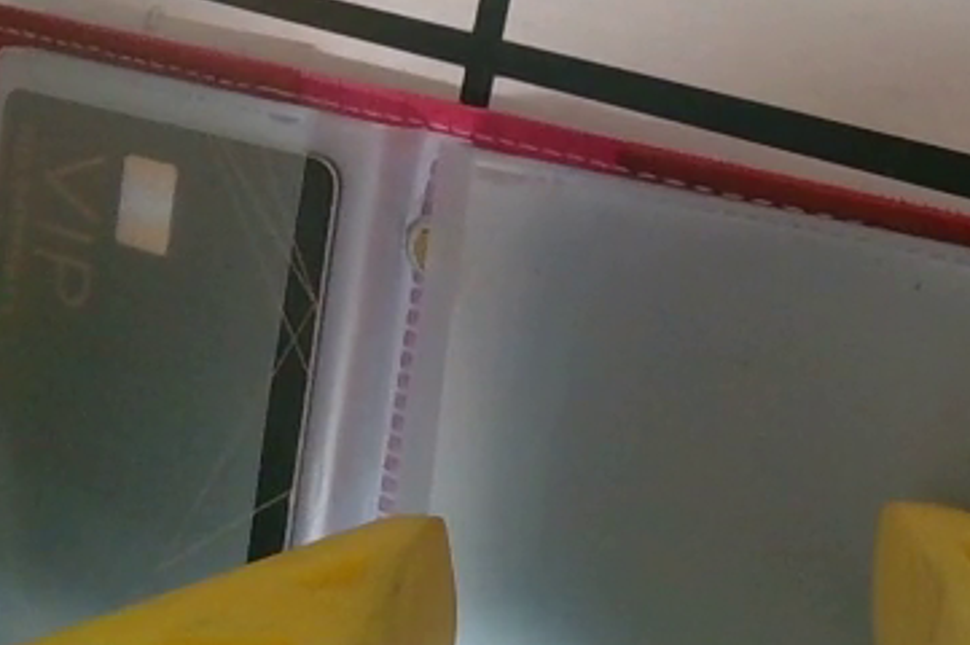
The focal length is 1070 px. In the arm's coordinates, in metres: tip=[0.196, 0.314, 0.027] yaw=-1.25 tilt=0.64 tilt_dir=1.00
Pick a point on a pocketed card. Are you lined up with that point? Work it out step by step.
Pocketed card: at (124, 326)
Where the gripper would land, going straight down: (705, 531)
Error right in the picture: about -0.073 m
Error up in the picture: about 0.018 m
Picture right, in the arm's axes = (cos(yaw), sin(yaw)) = (cos(-1.25), sin(-1.25)) = (0.315, -0.949)
Picture up, in the arm's axes = (-sin(yaw), cos(yaw)) = (0.949, 0.315)
Move = error right * picture right + error up * picture up = -0.073 * (0.315, -0.949) + 0.018 * (0.949, 0.315) = (-0.006, 0.075) m
Goal = tip + move = (0.196, 0.314) + (-0.006, 0.075) = (0.190, 0.389) m
Length of the move = sqrt((-0.006)^2 + 0.075^2) = 0.075 m
Lined up (within 0.02 m)? 0.075 >= 0.02, so no
